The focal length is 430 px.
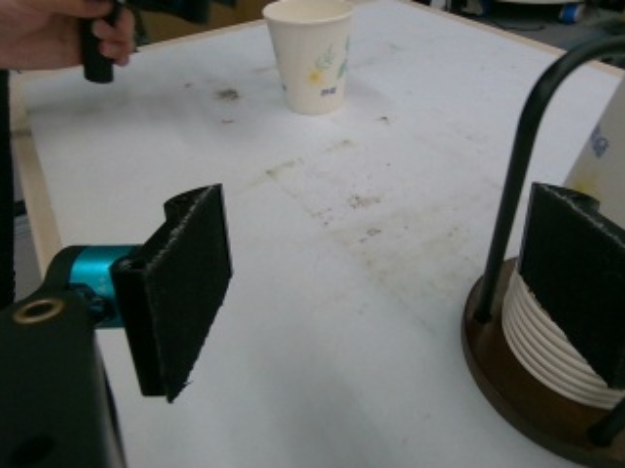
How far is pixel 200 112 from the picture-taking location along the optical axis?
1.297 feet

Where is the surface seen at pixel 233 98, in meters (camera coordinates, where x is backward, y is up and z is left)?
(-0.414, 0.131, 0.075)

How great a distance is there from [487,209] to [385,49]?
0.982 ft

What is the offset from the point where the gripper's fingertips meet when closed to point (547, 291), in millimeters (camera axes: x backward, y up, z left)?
(17, -7, -38)

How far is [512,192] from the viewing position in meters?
0.144

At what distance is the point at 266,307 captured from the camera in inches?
8.83

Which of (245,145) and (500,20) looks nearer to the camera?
(245,145)

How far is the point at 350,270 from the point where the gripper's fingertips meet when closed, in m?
0.128

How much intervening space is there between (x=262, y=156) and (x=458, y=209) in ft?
0.502

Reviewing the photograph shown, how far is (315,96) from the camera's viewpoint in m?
0.364

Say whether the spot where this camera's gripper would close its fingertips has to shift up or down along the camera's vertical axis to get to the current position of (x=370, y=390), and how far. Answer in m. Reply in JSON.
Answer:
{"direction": "down", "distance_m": 0.063}

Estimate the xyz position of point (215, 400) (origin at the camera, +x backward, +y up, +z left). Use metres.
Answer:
(-0.188, -0.073, 0.042)

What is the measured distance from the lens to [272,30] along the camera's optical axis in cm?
34.2

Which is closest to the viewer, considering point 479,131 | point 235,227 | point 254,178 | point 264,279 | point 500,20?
point 264,279

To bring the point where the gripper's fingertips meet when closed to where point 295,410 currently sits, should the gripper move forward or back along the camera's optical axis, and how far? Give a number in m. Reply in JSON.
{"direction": "forward", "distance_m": 0.070}

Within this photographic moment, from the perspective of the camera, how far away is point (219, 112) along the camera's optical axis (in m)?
0.393

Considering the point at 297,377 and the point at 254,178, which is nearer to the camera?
the point at 297,377

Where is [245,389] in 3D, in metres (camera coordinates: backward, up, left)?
(-0.191, -0.069, 0.030)

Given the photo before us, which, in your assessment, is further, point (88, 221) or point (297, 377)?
point (88, 221)

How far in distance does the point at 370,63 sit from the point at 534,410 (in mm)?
394

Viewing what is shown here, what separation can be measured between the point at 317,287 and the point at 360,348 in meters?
0.044

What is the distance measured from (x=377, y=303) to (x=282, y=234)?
0.254 ft

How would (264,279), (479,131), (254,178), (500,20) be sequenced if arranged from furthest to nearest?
(500,20)
(479,131)
(254,178)
(264,279)

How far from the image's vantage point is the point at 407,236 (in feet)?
0.834

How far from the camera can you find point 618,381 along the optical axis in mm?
74

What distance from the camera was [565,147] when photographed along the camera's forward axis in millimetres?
316

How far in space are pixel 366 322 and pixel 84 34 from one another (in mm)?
326
